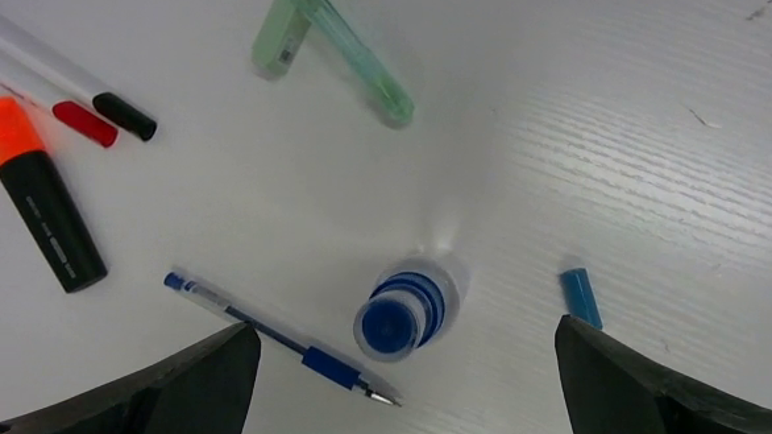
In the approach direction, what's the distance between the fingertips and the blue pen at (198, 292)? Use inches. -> 3.2 in
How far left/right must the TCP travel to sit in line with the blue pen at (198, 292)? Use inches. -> 4.4 in to the left
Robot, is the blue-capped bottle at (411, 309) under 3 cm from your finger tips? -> yes
